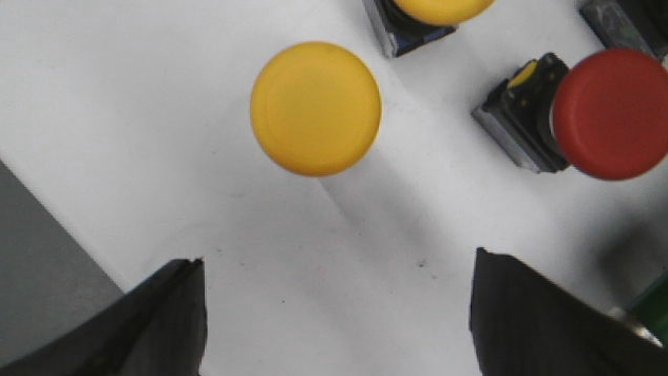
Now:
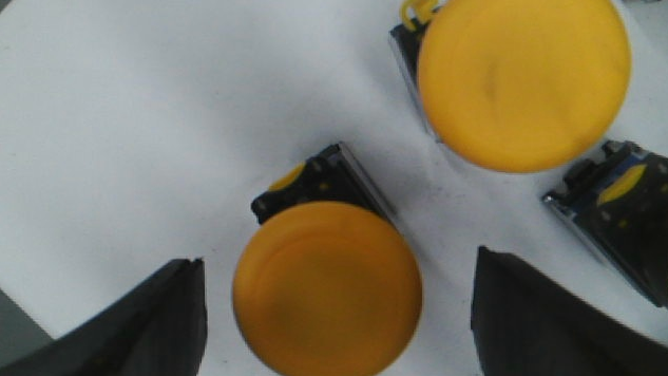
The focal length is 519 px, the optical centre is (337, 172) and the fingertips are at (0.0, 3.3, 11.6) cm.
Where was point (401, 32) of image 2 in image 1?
out of view
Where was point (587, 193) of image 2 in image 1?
[501, 92]
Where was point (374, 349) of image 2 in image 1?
[348, 141]
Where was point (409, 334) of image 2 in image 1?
[373, 136]
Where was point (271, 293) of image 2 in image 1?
[279, 102]
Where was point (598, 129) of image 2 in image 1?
out of view
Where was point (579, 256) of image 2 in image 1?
[500, 160]
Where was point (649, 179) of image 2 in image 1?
[541, 67]
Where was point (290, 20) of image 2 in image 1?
out of view
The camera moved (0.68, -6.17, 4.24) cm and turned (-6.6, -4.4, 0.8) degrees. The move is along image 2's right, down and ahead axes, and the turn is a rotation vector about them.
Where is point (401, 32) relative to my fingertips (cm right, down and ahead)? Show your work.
Match in image 1: out of view, so can't triangulate
Depth: about 13.8 cm
Right of the camera = (x - centre x) * depth / focal length = (401 - 337) * 13.8 / 519 = 1.7 cm
Down from the camera = (y - centre y) * depth / focal length = (32 - 172) * 13.8 / 519 = -3.7 cm
Offset = (right, down, depth) - fingertips = (1.7, -3.7, 13.8) - (0.0, 3.3, 11.6) = (1.7, -7.0, 2.2) cm
If I closed now, would that point be between the fingertips? no
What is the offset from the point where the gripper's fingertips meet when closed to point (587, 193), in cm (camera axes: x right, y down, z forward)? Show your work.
Match in image 1: (501, 92)
Lens distortion: small
With the camera's turn undone = (501, 92) rotated by (6.6, 4.4, -0.8) degrees = (549, 23)
Parallax in y = 23 - 193 = -170 px
Pixels from centre = 23 - 172 = -149 px
Depth = (focal length * move down - pixels from centre * move ahead) / parallax = (519 * (-6.17) - (-149) * 4.24) / (-170) = (-3202.23 - (-631.76)) / (-170) = -2570.47 / (-170) = 15.1 cm
Right of the camera = (x - centre x) * depth / focal length = (587 - 337) * 15.1 / 519 = 7.3 cm
Down from the camera = (y - centre y) * depth / focal length = (193 - 172) * 15.1 / 519 = 0.6 cm
Offset = (right, down, depth) - fingertips = (7.3, 0.6, 15.1) - (0.0, 3.3, 11.6) = (7.3, -2.7, 3.5) cm
If I closed now, would that point be between the fingertips? no
